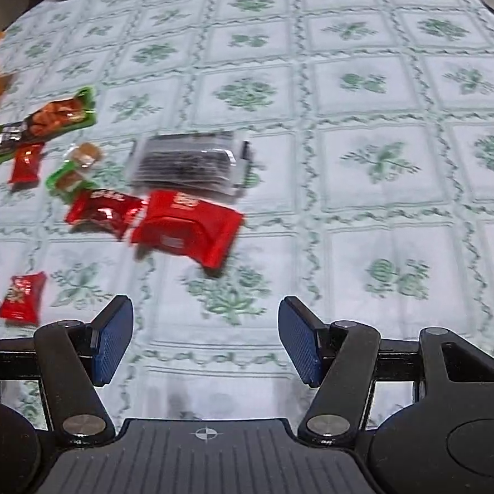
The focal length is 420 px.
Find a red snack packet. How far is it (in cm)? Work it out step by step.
Position in the image: (180, 223)
Edge pixels: (146, 213), (231, 242)
Size in the image = √((231 − 146)² + (242 − 213)²) = 90 px
Physical size ≈ 5.5 cm
Depth = focal length × physical size / size in the image = 420 × 5.5 / 90 = 25.7 cm
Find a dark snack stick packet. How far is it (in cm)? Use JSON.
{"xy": [62, 115], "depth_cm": 36.6}
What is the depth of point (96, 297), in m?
0.26
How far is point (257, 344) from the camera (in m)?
0.22
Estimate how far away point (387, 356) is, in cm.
8.3
